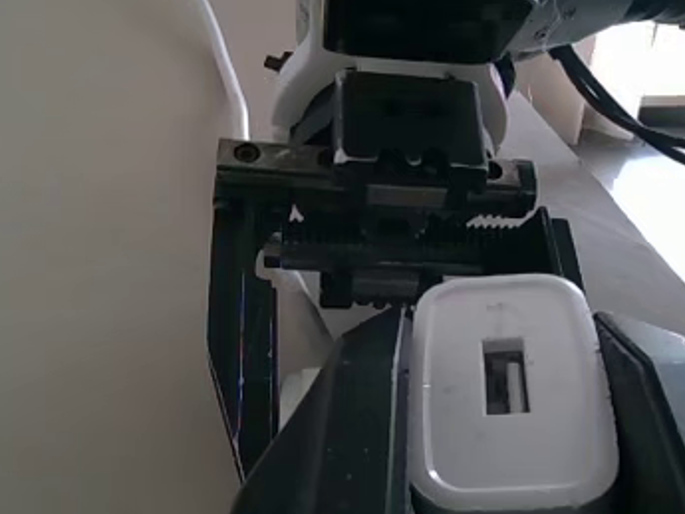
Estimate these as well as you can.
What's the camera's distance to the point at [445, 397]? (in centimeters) 8.5 cm
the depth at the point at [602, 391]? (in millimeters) 83 mm
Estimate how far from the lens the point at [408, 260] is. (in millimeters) 208 mm
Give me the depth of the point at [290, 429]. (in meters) 0.075 m
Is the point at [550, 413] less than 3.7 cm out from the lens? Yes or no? no
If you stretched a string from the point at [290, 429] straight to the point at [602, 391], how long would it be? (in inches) 1.4 in
